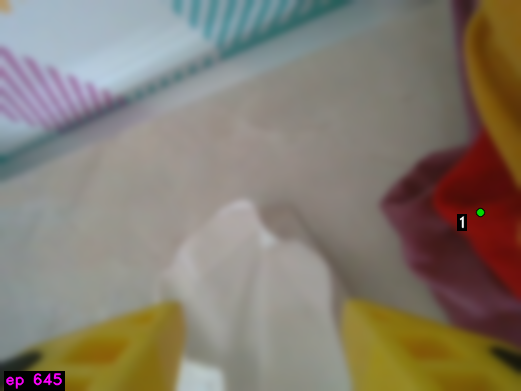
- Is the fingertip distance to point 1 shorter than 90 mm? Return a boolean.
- true
